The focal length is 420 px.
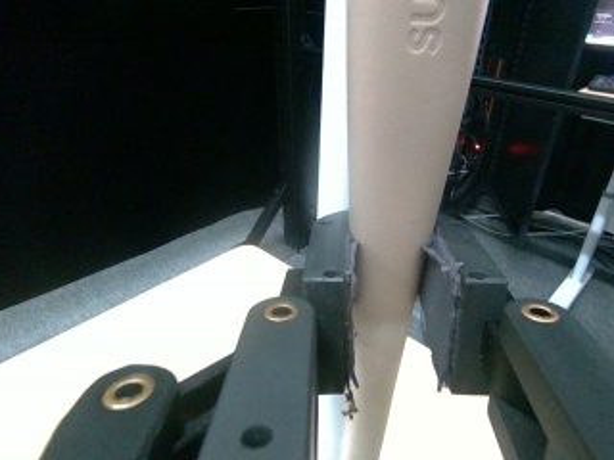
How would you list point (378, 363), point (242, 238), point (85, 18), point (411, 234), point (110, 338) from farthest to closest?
point (242, 238) → point (85, 18) → point (110, 338) → point (378, 363) → point (411, 234)

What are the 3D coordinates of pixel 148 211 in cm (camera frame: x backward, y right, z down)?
(-152.0, -55.3, -6.4)

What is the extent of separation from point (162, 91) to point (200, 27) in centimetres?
23.7

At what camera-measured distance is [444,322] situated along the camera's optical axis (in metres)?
0.080

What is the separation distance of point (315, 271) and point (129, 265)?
1646 millimetres

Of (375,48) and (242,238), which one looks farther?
(242,238)

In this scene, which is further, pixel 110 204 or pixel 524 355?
pixel 110 204

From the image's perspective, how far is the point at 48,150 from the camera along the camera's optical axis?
1.243m

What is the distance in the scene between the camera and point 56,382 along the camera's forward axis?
18.41 inches

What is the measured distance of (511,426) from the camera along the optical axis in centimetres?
6.7

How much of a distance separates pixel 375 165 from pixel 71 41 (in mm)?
1351

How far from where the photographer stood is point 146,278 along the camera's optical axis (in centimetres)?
152.0

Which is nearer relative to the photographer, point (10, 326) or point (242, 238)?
point (10, 326)

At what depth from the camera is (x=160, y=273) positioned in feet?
5.073

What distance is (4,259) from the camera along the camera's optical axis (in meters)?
1.292

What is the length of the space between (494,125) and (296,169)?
97.6cm

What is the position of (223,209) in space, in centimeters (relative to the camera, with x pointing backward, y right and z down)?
(-172.7, -33.3, -8.1)

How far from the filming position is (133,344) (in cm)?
51.3

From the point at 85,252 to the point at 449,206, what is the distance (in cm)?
147.8

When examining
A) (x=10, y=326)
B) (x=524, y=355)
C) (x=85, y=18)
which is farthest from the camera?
(x=10, y=326)

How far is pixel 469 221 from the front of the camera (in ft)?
6.236

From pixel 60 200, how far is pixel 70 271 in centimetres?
25.3

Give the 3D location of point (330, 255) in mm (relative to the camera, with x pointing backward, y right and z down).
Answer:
(-84, 5, 5)
